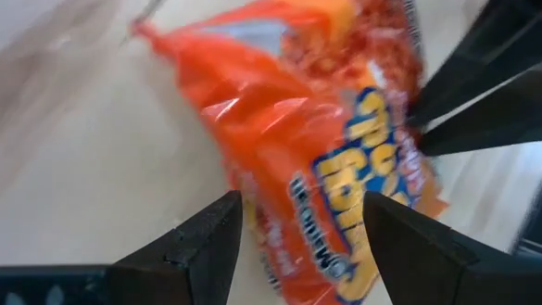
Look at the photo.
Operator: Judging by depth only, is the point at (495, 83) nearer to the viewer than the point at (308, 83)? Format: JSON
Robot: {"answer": false}
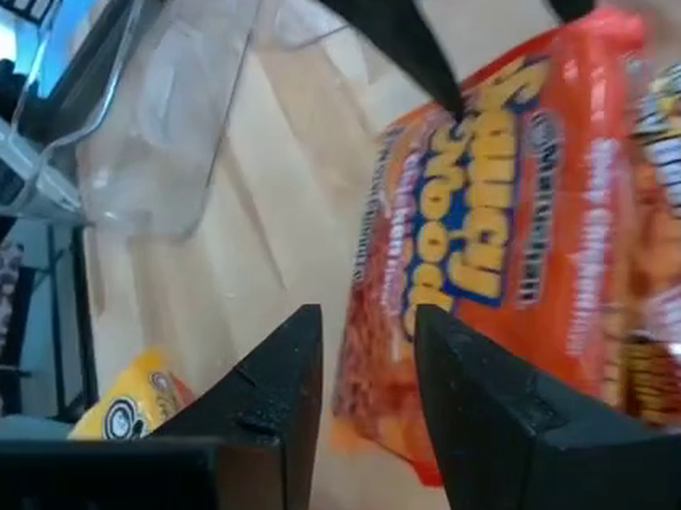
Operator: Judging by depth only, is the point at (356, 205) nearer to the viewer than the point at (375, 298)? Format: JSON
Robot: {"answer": false}
